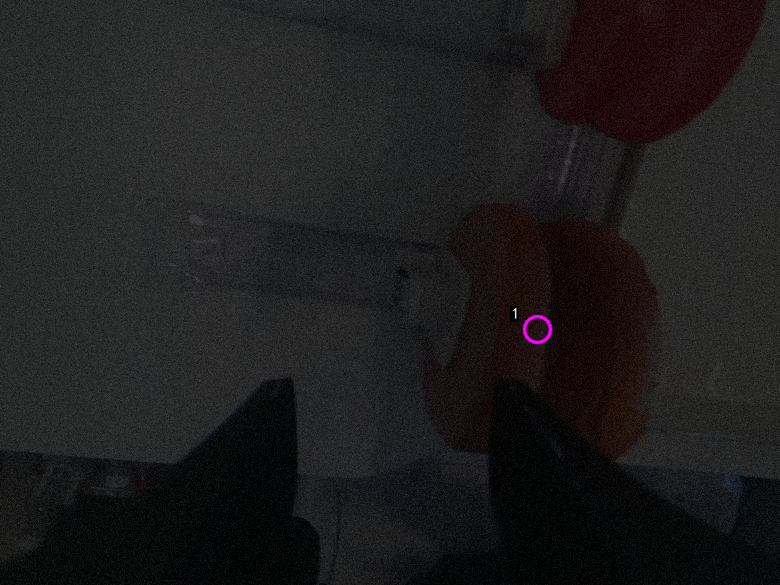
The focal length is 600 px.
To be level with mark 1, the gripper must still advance 66 millimetres.
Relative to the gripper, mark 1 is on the right.
